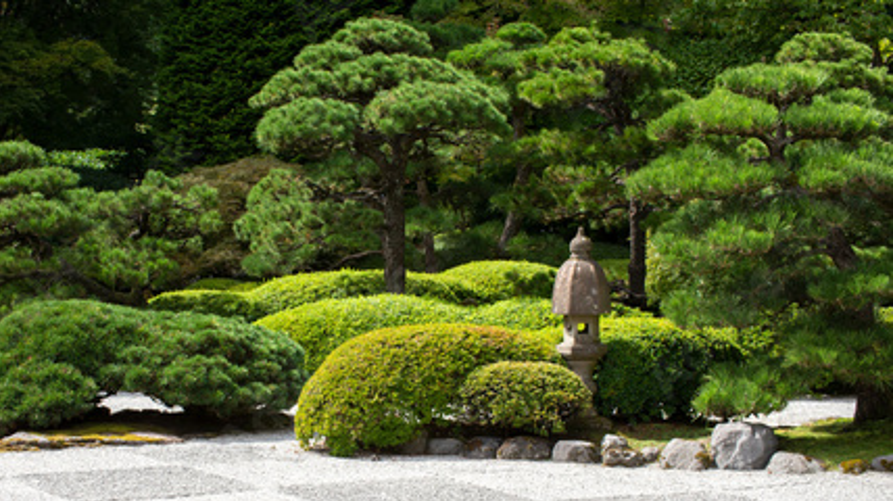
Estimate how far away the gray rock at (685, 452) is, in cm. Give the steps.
Edge pixels: (659, 455), (712, 459)
Real size: about 33.1 cm
Size in the image = sqrt((712 - 659)^2 + (459 - 455)^2) = 53 px
Focal length: about 1190 px
Depth = focal length * real size / size in the image = 1190 * 33.1 / 53 = 743.2 cm
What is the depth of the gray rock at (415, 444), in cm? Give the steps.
Edge pixels: (399, 447), (427, 447)
Real size: about 19.0 cm
Size in the image = 427 - 399 = 28 px
Depth = focal length * real size / size in the image = 1190 * 19.0 / 28 = 807.5 cm
